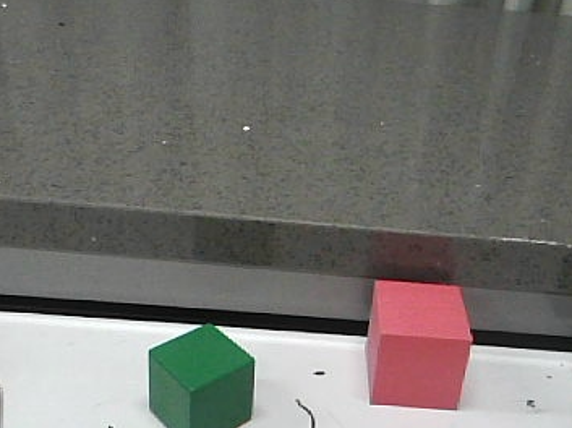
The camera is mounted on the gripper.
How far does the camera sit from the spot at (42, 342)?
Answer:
561 mm
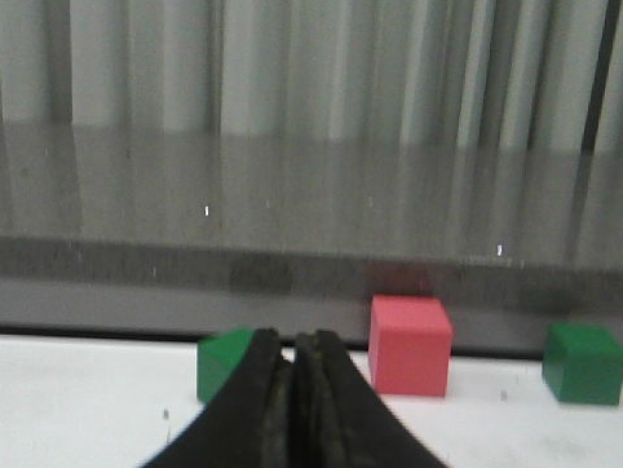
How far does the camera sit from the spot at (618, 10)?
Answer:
1107 mm
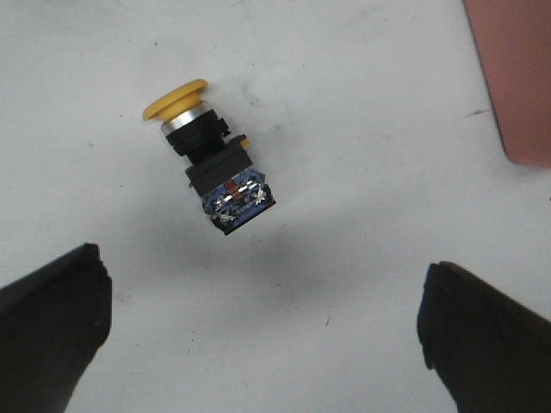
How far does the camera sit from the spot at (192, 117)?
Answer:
210 mm
